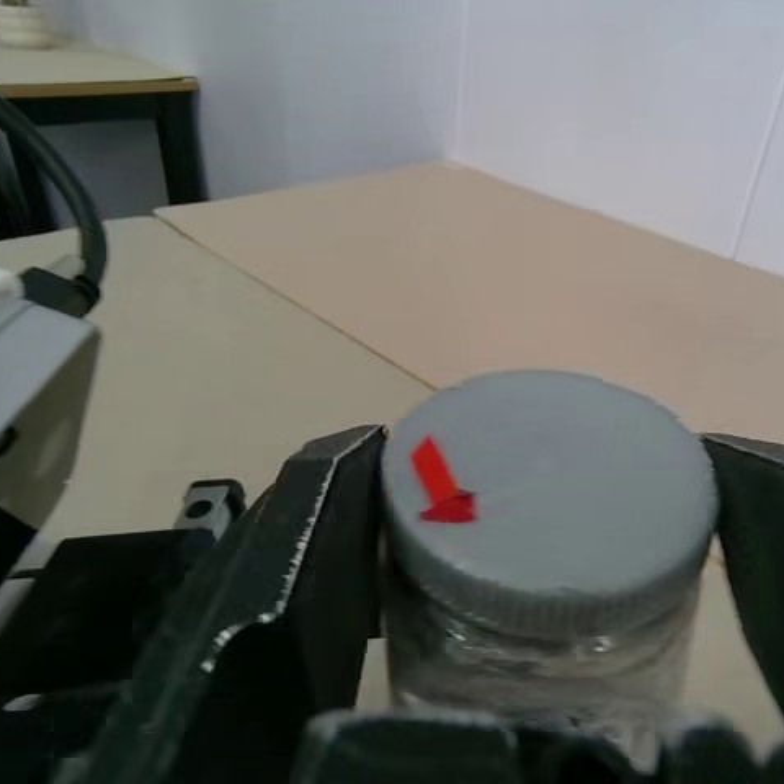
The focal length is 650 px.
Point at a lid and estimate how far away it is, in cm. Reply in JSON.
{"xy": [547, 476], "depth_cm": 8.5}
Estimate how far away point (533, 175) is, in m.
0.767
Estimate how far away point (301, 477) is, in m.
0.075
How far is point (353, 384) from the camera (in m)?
0.388
